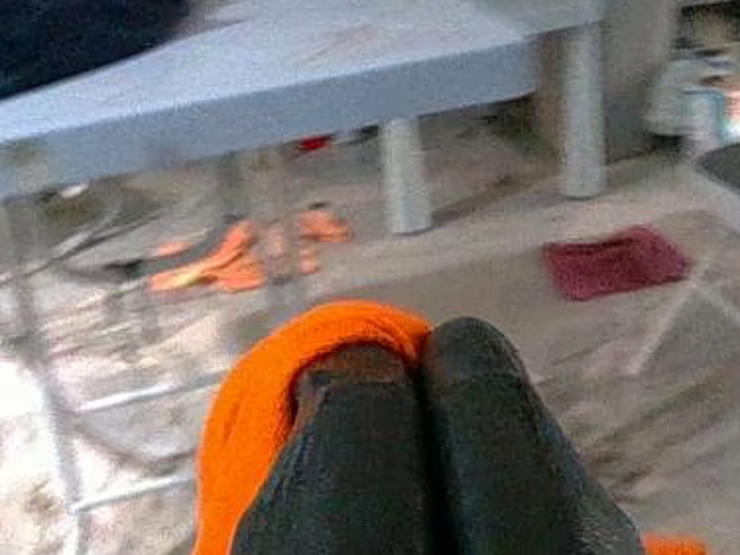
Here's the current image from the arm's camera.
For the log: distance between the surface at column 689, row 496 and the surface at column 510, row 52? Report lengths in cm. 76.5cm
From where this photo was taken, how far away is the surface at column 689, row 496? Report lengths in cm. 109.8cm
how far between the surface at column 392, row 465 and the surface at column 10, row 56
Report lengths in cm. 65.5cm
distance camera the surface at column 10, row 56
Report lengths in cm. 62.5cm
The surface at column 392, row 465 — depth? Report lengths in cm. 6.5cm
Answer this for the image: the surface at column 124, row 130 closer to the camera than the surface at column 103, row 46? Answer yes or no. Yes
Check: the surface at column 510, row 52 nearer than 34cm to camera? Answer yes or no. No
